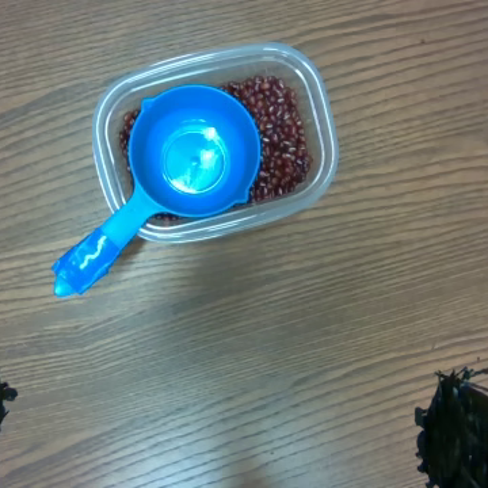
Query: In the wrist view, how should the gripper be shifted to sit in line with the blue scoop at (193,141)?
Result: Go 0.8 inches left and 0.2 inches up.
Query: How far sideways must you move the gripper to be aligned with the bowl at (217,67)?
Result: From here, 0.1 inches left.
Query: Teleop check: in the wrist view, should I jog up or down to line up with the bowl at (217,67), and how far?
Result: A correction of 2.2 inches up.
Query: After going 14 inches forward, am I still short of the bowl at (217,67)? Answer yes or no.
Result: no
